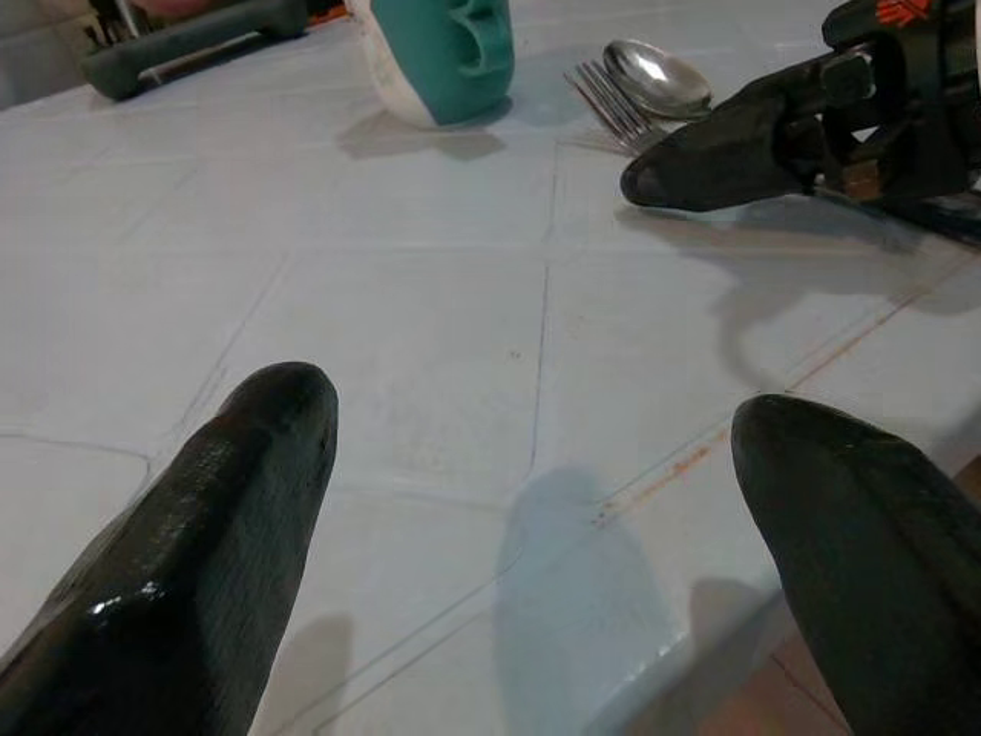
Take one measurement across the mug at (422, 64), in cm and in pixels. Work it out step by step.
Real size ≈ 7.5 cm
Edges: (368, 64), (514, 64)
Size in the image = 514 - 368 = 146 px
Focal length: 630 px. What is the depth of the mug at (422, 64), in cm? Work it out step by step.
Depth = focal length × real size / size in the image = 630 × 7.5 / 146 = 32.4 cm
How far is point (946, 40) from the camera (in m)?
0.162
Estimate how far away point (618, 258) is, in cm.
21.5
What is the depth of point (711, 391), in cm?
16.3
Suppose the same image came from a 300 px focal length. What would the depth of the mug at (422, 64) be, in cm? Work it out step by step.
Depth = focal length × real size / size in the image = 300 × 7.5 / 146 = 15.4 cm
